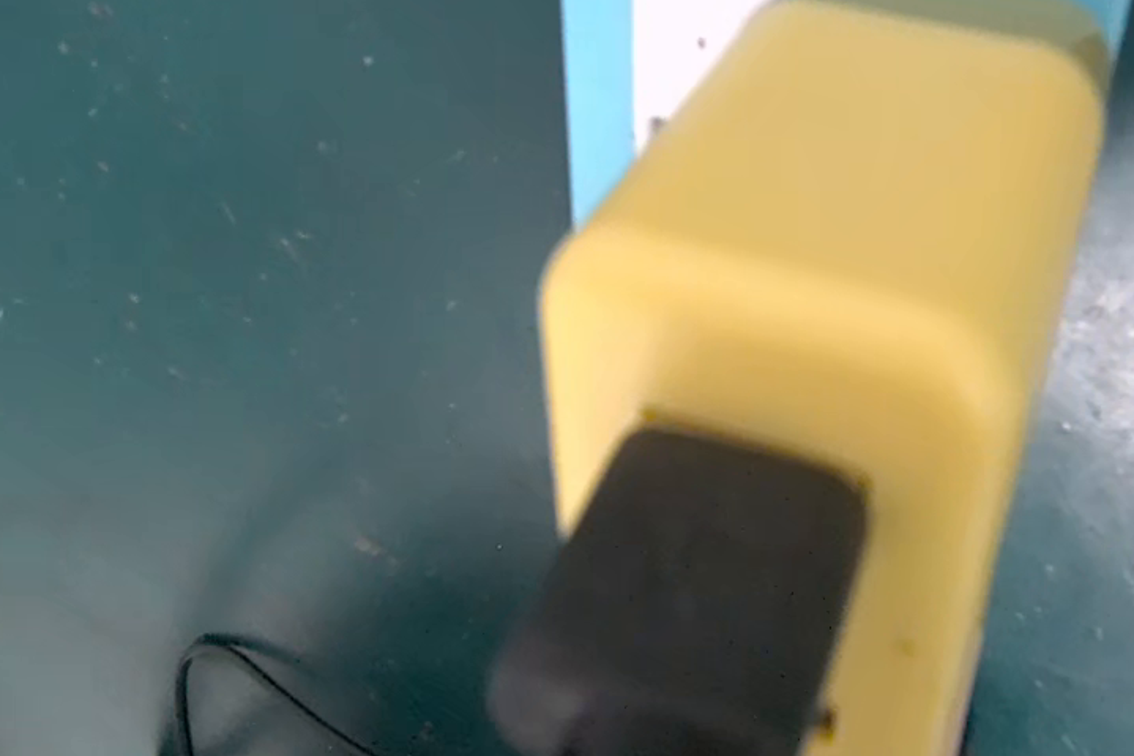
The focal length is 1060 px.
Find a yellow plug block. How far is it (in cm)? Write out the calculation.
Location: (808, 291)
Opposite edges: (542, 315), (1026, 431)
Apparent span = √((1026 - 542)² + (431 - 315)²) = 498 px
Actual span ≈ 3.0 cm
Depth = focal length × actual span / apparent span = 1060 × 3.0 / 498 = 6.4 cm
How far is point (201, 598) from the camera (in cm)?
25.7
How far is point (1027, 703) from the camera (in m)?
0.170
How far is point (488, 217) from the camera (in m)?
0.162
